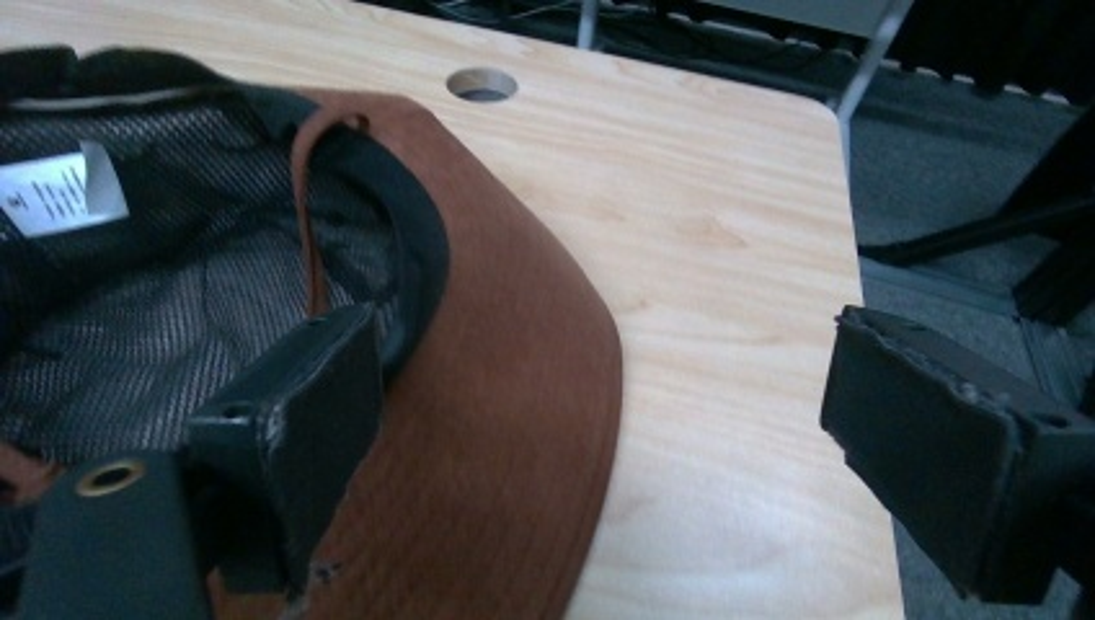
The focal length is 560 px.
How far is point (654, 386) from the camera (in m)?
0.242
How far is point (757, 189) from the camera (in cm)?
34.2
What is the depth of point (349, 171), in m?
0.206
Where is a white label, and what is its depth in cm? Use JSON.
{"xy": [60, 192], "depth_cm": 20.4}
